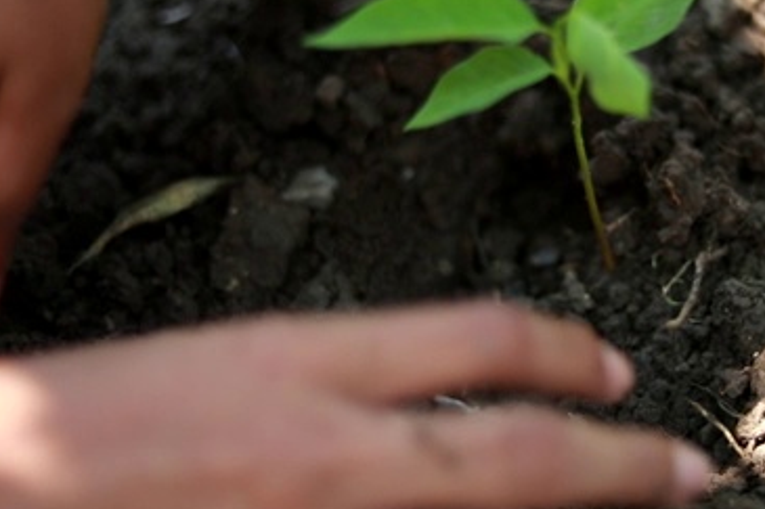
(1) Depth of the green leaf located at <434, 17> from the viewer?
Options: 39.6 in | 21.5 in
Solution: 21.5 in
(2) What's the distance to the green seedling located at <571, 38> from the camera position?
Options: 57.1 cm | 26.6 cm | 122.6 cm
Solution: 57.1 cm
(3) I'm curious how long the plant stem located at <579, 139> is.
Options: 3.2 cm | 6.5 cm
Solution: 6.5 cm
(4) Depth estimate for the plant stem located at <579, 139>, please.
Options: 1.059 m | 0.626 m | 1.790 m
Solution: 0.626 m
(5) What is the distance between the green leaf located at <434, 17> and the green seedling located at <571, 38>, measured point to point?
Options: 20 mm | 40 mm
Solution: 40 mm
